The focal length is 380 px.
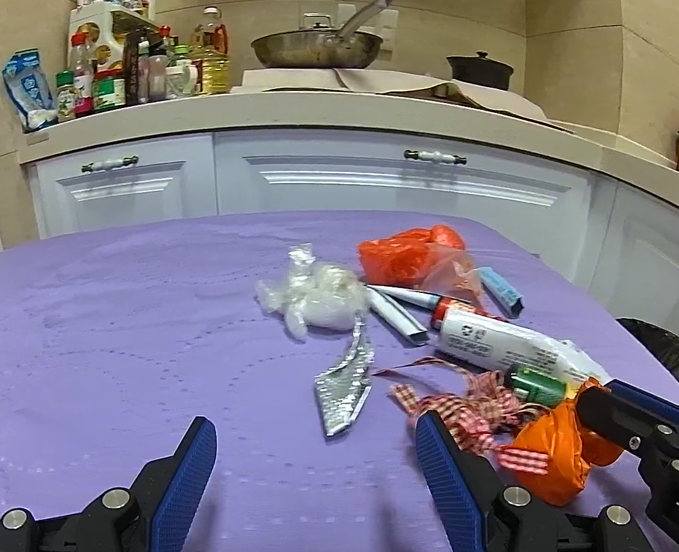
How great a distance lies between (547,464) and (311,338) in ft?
0.541

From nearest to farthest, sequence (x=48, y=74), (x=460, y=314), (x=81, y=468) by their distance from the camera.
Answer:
(x=81, y=468) < (x=460, y=314) < (x=48, y=74)

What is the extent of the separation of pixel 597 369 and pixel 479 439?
0.126 metres

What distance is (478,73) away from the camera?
828mm

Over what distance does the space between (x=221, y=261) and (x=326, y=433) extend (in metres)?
0.233

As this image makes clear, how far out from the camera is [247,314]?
268 mm

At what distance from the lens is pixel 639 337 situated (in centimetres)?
44.8

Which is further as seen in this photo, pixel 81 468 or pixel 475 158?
pixel 475 158

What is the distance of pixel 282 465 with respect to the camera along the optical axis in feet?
0.502

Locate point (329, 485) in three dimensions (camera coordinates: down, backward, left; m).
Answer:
(0.090, -0.145, 0.003)

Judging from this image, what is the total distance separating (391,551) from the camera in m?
0.117

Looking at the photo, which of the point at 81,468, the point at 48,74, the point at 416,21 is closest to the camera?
the point at 81,468

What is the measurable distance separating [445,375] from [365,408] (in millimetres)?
59

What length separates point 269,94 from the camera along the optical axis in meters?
0.572

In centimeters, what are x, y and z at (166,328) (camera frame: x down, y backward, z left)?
(3.5, -24.5, 12.2)

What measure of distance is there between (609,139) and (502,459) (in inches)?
38.21

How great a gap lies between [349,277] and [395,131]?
0.459 meters

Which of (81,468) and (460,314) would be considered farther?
(460,314)

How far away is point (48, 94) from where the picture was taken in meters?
0.541

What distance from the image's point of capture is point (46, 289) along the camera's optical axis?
0.291 m

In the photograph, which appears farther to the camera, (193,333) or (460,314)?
(193,333)

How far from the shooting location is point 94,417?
0.163 metres

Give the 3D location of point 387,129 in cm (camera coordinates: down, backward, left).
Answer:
(-25.9, -62.6, -8.6)
